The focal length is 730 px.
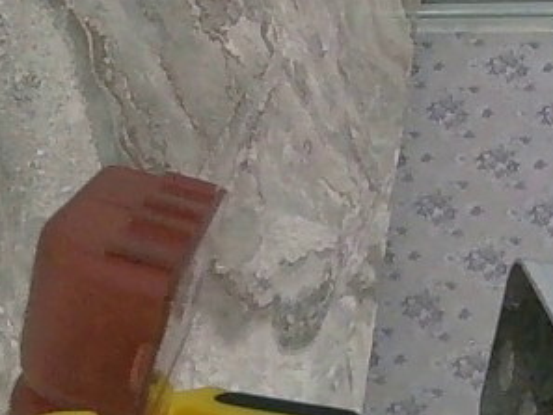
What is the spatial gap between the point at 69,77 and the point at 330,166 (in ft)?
1.028

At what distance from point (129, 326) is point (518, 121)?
0.767 m

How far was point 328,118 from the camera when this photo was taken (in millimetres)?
600

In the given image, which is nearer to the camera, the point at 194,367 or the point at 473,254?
the point at 194,367

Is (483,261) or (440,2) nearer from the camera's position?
(483,261)

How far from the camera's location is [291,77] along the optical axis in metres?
0.531

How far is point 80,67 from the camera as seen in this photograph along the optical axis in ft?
1.106

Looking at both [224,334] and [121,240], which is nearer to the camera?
[121,240]

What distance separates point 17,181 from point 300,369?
1.102 ft

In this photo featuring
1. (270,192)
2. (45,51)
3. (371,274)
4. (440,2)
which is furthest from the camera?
(440,2)

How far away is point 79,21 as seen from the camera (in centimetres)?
33.3

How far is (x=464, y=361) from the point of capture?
76.7 centimetres

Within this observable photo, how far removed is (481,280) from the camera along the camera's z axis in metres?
0.779

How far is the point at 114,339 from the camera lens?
0.343ft

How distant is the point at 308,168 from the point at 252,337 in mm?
141

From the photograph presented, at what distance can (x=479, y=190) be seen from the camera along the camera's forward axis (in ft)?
2.631

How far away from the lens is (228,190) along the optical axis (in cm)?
46.4

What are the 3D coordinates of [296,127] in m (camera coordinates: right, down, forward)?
(0.016, -0.060, 0.549)

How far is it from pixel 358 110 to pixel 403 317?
26.0 centimetres

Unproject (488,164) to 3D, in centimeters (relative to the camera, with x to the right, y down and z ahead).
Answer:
(24.0, -4.8, 80.5)

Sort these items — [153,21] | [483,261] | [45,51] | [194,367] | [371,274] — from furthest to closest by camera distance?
[483,261]
[371,274]
[194,367]
[153,21]
[45,51]

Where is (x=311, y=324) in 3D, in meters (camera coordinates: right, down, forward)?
(0.030, 0.095, 0.602)

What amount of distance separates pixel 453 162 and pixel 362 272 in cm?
20.2
